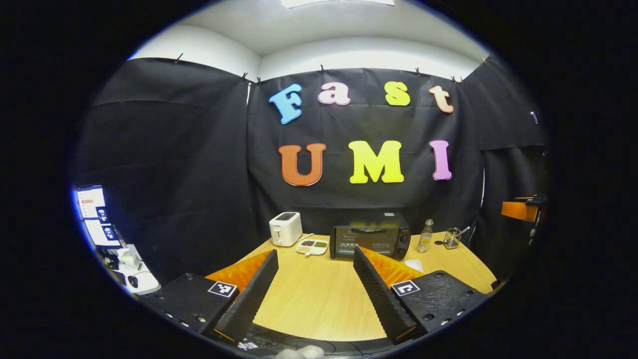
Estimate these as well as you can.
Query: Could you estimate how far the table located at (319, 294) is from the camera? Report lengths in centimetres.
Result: About 40.6 centimetres.
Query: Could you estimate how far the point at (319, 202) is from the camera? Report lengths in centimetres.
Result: About 98.4 centimetres.
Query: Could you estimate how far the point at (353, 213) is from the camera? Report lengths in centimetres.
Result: About 76.3 centimetres.
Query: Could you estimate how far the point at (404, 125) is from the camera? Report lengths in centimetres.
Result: About 85.2 centimetres.
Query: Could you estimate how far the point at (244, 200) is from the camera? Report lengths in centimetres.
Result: About 97.9 centimetres.
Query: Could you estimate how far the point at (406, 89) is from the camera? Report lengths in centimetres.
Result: About 81.3 centimetres.
